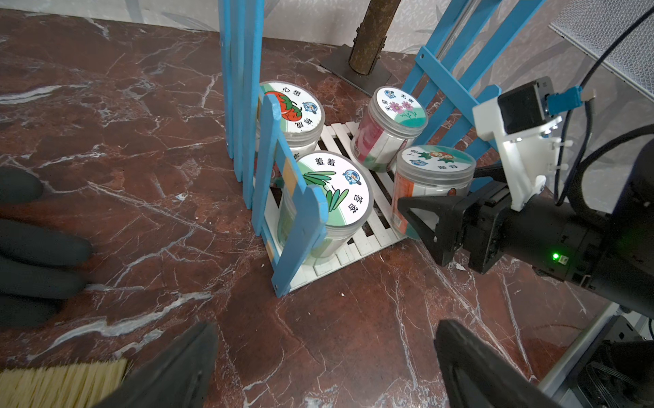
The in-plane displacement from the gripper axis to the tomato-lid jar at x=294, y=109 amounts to 33 mm left and 60 mm up.
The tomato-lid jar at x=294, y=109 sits 211 mm from the gripper's fingertips.
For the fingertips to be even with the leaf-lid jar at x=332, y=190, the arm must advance 126 mm.
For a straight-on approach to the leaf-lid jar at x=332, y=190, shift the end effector 7 mm right and 4 mm up.
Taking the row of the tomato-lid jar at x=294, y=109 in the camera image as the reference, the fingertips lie below it.
